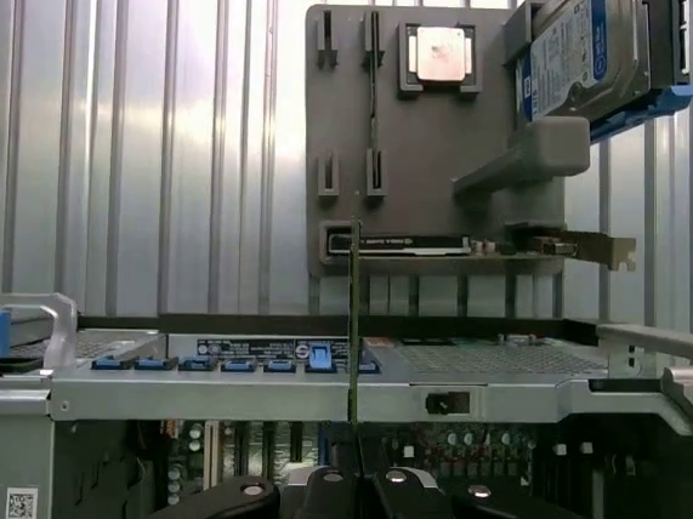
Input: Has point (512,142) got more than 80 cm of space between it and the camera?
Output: no
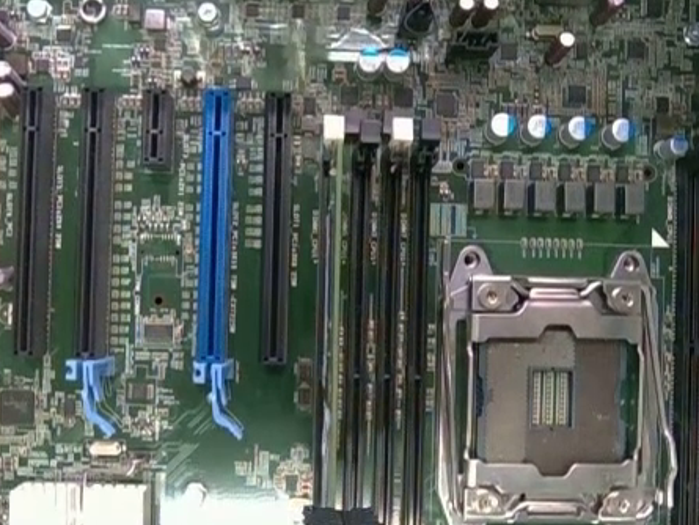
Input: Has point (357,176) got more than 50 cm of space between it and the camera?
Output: no
